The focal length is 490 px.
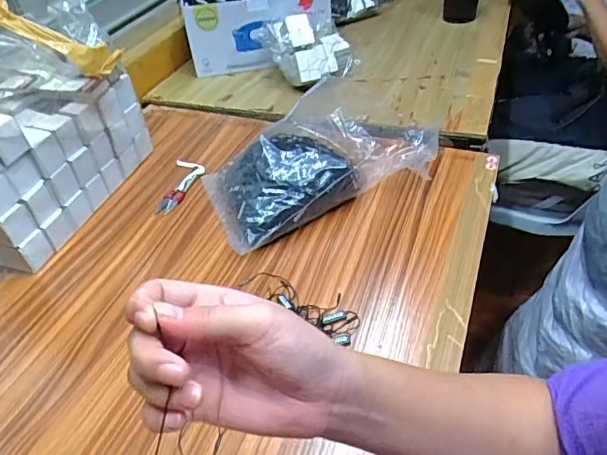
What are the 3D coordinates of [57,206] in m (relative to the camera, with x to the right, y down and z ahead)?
(-0.311, -0.026, 0.623)

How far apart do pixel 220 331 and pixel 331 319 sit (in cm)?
29.3

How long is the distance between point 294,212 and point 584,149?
2.865 ft

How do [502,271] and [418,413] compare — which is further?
[502,271]

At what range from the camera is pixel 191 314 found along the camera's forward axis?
237mm

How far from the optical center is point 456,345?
488mm

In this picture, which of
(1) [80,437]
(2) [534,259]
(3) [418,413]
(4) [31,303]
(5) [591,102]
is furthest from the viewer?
(2) [534,259]

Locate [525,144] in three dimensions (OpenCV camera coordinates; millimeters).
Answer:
(527, -196, 1169)

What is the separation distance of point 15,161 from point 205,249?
233mm

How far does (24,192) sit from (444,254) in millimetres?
497

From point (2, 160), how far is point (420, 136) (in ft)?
1.754

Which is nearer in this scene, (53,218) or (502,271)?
(53,218)

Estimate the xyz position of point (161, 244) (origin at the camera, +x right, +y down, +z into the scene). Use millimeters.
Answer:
(-182, 21, 631)

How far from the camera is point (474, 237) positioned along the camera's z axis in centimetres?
59.3

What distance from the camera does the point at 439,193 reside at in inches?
26.03

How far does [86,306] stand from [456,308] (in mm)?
413

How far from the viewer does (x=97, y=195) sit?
0.685 m

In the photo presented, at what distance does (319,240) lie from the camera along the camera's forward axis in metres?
0.610

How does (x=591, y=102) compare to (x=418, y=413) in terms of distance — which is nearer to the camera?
(x=418, y=413)

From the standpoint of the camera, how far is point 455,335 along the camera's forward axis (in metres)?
0.497

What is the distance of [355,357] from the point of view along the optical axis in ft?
0.910

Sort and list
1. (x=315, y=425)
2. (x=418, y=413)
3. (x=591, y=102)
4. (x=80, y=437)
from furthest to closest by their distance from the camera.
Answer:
(x=591, y=102) → (x=80, y=437) → (x=418, y=413) → (x=315, y=425)

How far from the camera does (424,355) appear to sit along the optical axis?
1.571 feet
